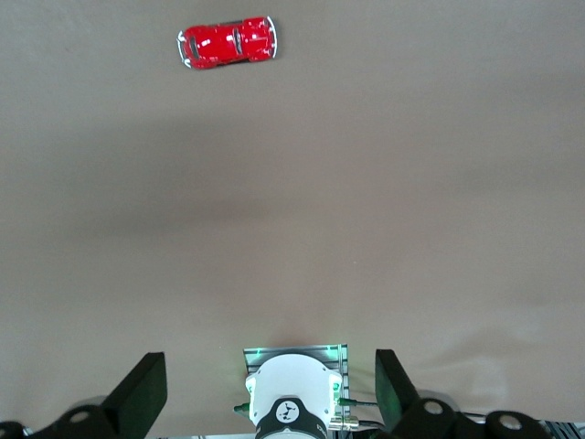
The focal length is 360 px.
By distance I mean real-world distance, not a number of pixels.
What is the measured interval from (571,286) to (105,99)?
773mm

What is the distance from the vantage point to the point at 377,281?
595 millimetres

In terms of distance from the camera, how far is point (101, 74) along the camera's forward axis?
1.458 ft

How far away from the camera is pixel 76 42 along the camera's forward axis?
42.8 cm

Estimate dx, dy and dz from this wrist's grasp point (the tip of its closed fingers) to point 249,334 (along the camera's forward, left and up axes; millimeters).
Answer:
(496, 76, -144)

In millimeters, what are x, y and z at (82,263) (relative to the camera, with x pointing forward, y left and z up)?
(588, 356, -68)

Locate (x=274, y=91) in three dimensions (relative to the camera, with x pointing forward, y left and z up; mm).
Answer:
(453, 27, 170)

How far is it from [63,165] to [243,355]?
1.481 ft

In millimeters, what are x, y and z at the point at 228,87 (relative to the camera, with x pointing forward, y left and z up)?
(452, 86, 174)

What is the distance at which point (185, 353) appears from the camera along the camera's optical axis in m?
0.689

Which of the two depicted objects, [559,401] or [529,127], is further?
[559,401]

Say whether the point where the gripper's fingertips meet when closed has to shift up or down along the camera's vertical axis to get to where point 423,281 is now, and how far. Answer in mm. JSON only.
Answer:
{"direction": "down", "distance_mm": 35}

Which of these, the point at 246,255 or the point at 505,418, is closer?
the point at 505,418

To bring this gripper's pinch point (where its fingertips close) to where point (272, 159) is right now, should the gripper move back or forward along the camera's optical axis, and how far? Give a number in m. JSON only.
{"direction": "forward", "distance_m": 0.332}

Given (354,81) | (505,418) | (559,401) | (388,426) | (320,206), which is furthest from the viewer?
(559,401)

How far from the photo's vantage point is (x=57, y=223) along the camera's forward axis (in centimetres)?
55.2

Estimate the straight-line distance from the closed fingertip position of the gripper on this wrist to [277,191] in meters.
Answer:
0.371

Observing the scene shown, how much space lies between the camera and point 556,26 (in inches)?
16.12

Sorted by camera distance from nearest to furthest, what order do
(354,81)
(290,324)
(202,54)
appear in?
1. (202,54)
2. (354,81)
3. (290,324)

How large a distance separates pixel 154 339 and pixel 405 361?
486mm

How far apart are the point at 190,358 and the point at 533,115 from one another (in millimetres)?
702

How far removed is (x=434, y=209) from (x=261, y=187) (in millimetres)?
259

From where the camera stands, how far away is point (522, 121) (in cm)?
46.1

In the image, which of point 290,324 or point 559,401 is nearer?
point 290,324

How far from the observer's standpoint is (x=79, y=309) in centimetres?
63.8

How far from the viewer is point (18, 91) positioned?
457 mm

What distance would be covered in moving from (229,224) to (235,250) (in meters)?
0.047
